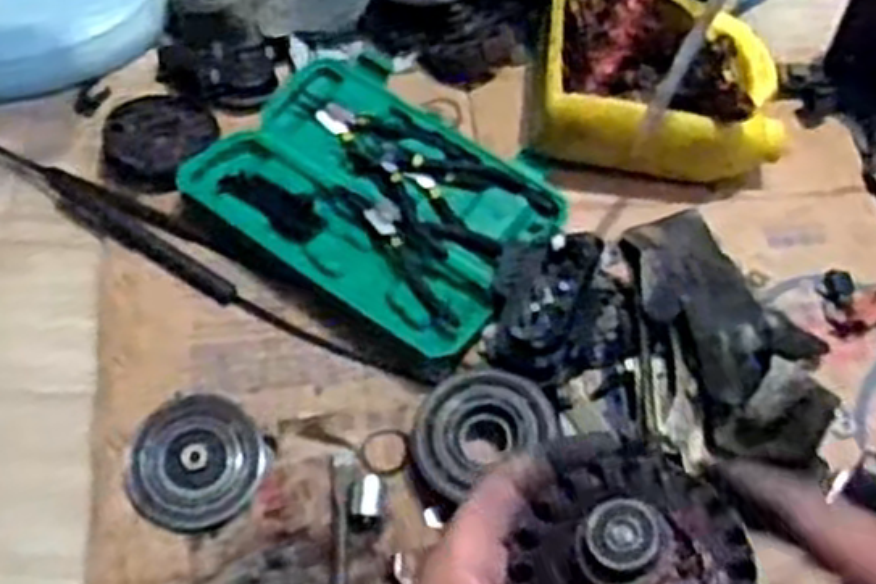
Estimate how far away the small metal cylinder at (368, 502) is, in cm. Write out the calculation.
Edges: (367, 472), (364, 531)
Actual span ≈ 4.7 cm
Span in the image = √((367 − 364)² + (531 − 472)²) = 59 px
Focal length ≈ 1190 px
Distance = focal length × actual span / span in the image = 1190 × 4.7 / 59 = 94.8 cm
